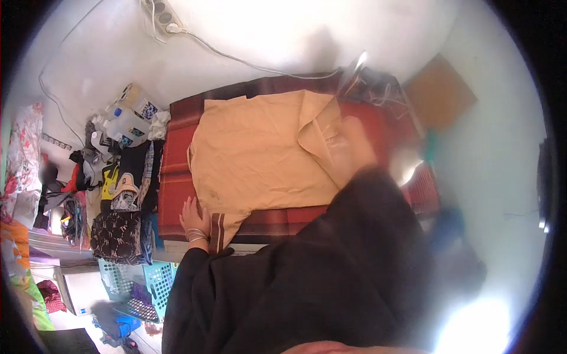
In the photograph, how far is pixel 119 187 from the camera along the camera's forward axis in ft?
1.702

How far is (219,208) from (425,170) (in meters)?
0.712

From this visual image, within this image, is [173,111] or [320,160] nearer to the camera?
[320,160]

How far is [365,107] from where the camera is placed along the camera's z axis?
53.9 centimetres

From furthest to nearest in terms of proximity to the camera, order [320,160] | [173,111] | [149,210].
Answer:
[173,111], [149,210], [320,160]

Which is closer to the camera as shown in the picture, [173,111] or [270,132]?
[270,132]

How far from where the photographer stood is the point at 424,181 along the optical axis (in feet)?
1.504

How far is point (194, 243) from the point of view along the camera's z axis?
1.606ft

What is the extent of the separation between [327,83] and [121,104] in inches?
32.06

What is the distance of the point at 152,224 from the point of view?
0.573 meters

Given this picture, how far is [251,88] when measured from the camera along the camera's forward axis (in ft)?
2.063

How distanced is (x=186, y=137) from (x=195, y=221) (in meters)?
0.335

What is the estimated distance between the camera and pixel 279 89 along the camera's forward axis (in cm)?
60.3

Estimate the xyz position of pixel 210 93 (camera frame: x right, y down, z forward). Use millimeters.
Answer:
(-264, -380, 661)

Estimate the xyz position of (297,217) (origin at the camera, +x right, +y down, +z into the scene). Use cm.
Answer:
(6.9, 9.4, 51.5)

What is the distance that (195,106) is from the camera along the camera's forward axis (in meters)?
0.659

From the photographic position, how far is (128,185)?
1.680 ft

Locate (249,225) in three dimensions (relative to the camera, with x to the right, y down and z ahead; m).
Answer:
(-0.068, 0.121, 0.520)

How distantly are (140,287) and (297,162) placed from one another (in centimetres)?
133.5

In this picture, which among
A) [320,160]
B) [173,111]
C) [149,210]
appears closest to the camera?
[320,160]

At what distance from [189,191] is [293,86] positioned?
1.728 ft

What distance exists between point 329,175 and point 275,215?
19.8 cm
